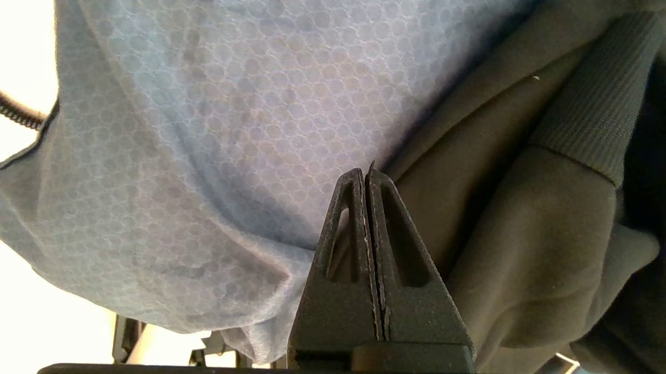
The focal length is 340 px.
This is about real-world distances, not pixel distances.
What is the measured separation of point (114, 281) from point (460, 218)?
19.3 cm

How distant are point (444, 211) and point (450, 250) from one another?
2.1 cm

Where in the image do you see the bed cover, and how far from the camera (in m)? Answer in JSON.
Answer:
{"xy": [208, 130], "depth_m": 0.155}

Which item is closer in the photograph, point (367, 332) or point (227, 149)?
point (367, 332)

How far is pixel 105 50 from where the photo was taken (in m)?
0.135

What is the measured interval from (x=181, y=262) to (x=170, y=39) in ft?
0.355

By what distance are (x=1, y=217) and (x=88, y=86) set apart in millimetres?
144

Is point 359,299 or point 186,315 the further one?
point 186,315

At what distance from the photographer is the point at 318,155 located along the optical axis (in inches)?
6.73

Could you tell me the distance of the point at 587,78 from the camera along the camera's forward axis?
14.8cm

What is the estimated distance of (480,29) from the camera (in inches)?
6.91

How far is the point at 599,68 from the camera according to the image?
0.481 ft

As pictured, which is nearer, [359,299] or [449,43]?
[359,299]

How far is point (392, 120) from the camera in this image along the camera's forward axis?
0.582 feet

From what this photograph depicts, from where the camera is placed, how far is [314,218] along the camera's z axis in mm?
188

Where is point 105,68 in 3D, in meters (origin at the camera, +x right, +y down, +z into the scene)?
(-0.107, -0.057, 0.157)

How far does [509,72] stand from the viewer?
6.26 inches

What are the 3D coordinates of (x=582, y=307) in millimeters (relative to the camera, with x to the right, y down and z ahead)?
(121, 57, 161)
